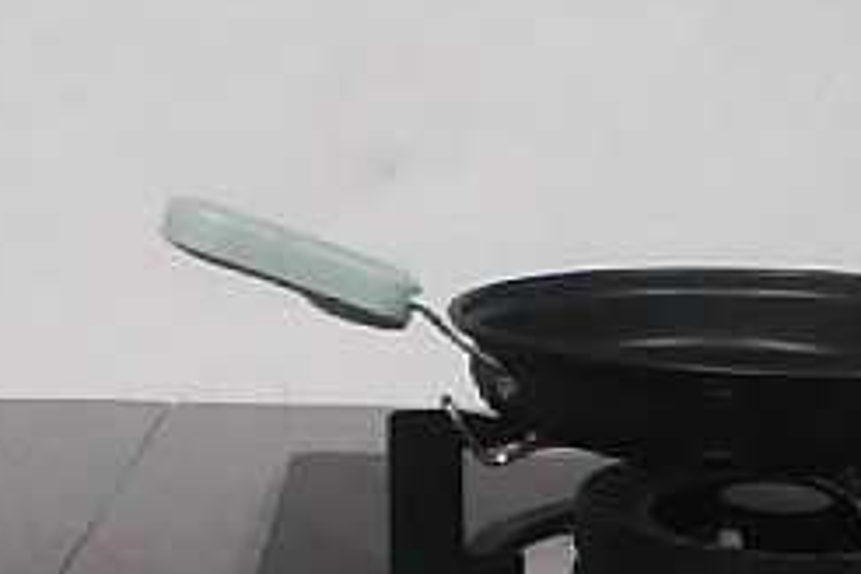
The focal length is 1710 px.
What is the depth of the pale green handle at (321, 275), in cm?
40.7
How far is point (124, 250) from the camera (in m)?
0.725
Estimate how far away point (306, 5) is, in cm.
69.6
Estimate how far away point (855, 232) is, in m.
0.725
